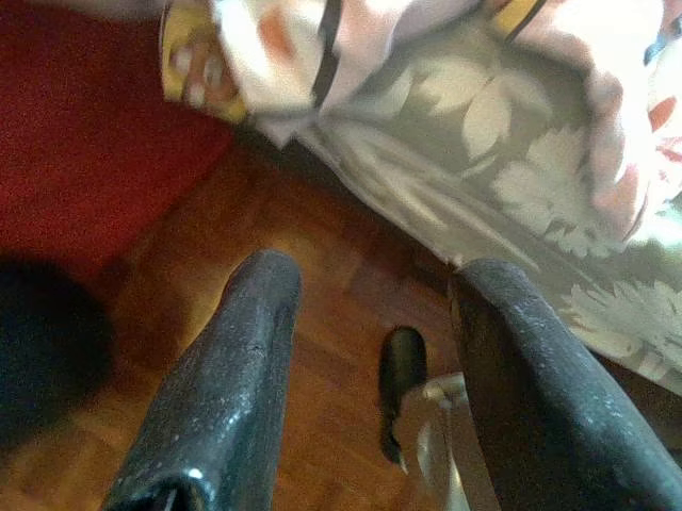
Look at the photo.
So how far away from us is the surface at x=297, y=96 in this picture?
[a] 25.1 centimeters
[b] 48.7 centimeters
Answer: a
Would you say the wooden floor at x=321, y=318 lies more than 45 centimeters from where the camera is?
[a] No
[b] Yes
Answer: b
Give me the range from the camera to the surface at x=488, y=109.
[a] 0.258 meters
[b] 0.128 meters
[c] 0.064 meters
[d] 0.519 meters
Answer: a
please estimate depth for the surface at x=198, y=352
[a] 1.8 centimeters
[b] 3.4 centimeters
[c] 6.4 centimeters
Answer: c
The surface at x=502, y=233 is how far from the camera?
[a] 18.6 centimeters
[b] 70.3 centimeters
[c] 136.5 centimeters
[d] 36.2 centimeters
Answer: d
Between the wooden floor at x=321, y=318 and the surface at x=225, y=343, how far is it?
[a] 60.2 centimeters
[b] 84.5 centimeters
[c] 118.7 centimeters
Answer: a
